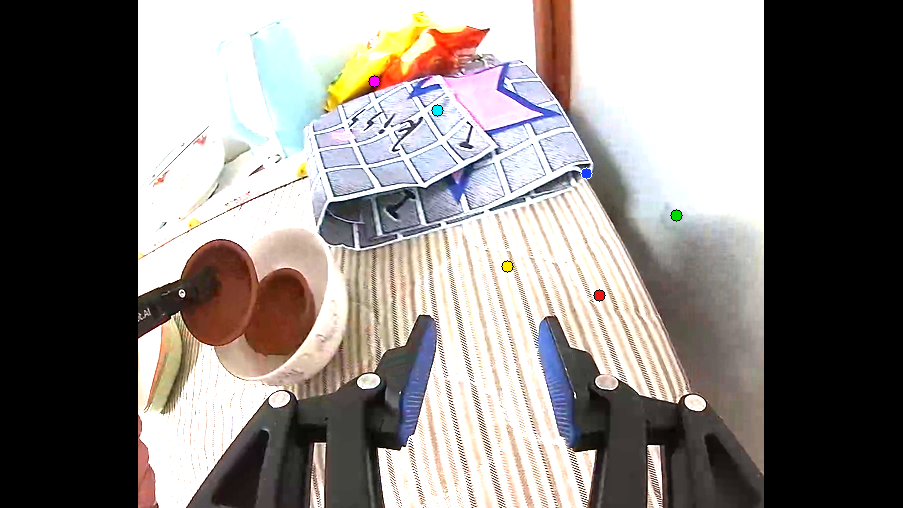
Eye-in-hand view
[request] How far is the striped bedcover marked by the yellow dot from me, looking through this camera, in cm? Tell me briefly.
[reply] Approximately 23.0 centimeters.
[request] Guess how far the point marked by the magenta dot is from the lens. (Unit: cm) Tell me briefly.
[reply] Around 36.0 centimeters.
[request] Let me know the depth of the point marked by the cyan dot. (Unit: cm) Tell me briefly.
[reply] It's roughly 28.0 centimeters from the lens.
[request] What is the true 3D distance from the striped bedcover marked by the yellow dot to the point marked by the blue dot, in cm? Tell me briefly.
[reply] approx 10.6 centimeters
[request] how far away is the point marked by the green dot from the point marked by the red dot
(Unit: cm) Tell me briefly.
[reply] 18.9 centimeters
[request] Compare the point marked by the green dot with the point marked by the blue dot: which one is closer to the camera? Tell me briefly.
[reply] The nearer one is the point marked by the blue dot.
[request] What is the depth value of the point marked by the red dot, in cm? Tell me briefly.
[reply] It's 20.2 centimeters away.
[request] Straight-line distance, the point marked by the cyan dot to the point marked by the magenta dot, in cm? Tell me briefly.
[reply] I'd say 15.3 centimeters.
